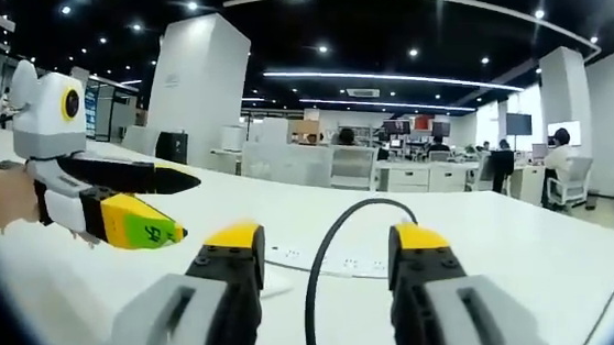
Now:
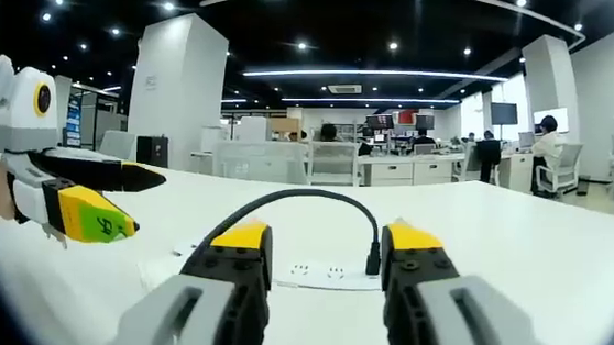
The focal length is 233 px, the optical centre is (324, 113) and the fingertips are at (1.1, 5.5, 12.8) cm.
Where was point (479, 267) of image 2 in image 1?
[486, 269]
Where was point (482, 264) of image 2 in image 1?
[490, 266]
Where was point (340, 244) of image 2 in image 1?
[358, 243]
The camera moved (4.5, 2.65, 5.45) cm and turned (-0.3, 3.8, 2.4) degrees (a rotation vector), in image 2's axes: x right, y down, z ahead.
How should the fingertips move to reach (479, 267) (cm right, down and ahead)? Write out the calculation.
Same point in image 1: (486, 269)
Lens distortion: too large to triangulate
Depth by eye: about 18.6 cm
Right of the camera: about 18.6 cm
Down from the camera: about 18.6 cm
Offset = (right, down, depth) - fingertips = (18.6, 18.6, 18.6) - (1.1, 5.5, 12.8) = (17.5, 13.1, 5.8) cm
Would closing now pinch that exact spot? no
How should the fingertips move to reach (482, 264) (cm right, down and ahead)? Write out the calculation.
Same point in image 1: (490, 266)
Lens distortion: too large to triangulate
Depth by eye: about 19.1 cm
Right of the camera: about 19.5 cm
Down from the camera: about 18.7 cm
Offset = (right, down, depth) - fingertips = (19.5, 18.7, 19.1) - (1.1, 5.5, 12.8) = (18.4, 13.2, 6.3) cm
Would closing now pinch that exact spot? no
